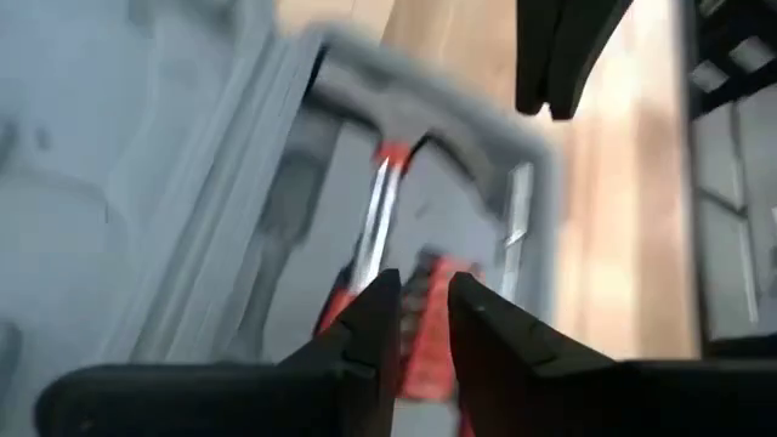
Is 5 cm more than the distance from the fingertips to the red-handled screwdriver located at (378, 225)? (Y/N)
Y
